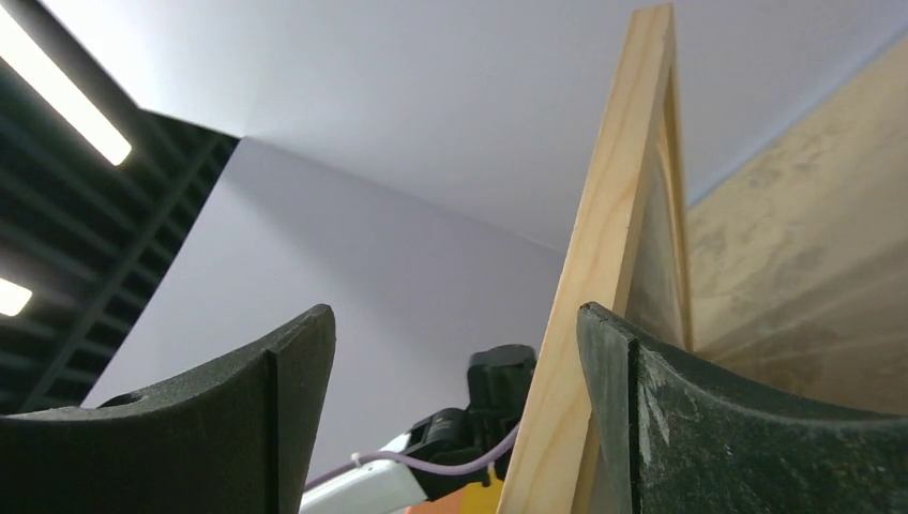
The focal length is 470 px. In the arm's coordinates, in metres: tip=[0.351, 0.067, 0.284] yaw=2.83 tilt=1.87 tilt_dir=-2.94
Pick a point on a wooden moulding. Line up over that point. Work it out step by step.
Wooden moulding: pixel (625, 261)
Spot straight below the gripper: right of the image
Error right in the image ≈ 0.037 m (measured in the arm's xy plane; from this camera angle, the point appears left of the landing spot)
Error up in the image ≈ 0.010 m
Image right, in the arm's axes = (cos(yaw), sin(yaw)) = (cos(2.83), sin(2.83)) = (-0.952, 0.307)
Image up, in the arm's axes = (-sin(yaw), cos(yaw)) = (-0.307, -0.952)
Move = error right × image right + error up × image up = 0.037 × (-0.952, 0.307) + 0.010 × (-0.307, -0.952) = (-0.038, 0.002) m
New position = tip + move = (0.351, 0.067) + (-0.038, 0.002) = (0.313, 0.069) m
Distance to move = √((-0.038)² + 0.002²) = 0.038 m
Lined up before moving (within 0.02 m)? 0.038 ≥ 0.02, so no
